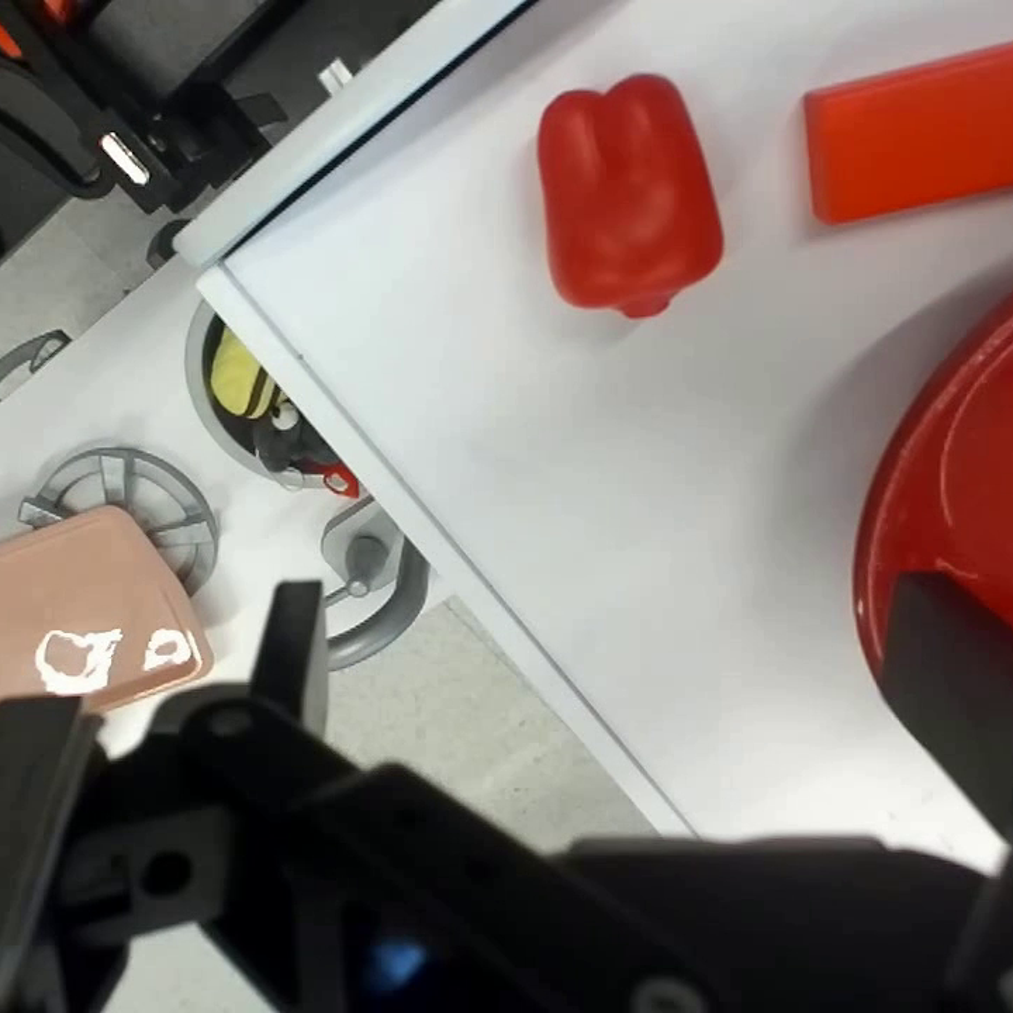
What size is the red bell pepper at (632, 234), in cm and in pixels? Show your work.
Actual size ~ 5.0 cm
Opposite edges: (599, 93), (652, 315)
Apparent size = sqrt((652 - 599)**2 + (315 - 93)**2) = 228 px
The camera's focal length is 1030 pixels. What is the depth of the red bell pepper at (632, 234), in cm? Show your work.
Distance = focal length * actual size / apparent size = 1030 * 5.0 / 228 = 22.6 cm
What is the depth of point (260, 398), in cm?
67.8
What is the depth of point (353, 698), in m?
1.284
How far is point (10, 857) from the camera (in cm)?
9.2
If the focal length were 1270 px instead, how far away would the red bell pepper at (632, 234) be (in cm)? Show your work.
Distance = focal length * actual size / apparent size = 1270 * 5.0 / 228 = 27.9 cm
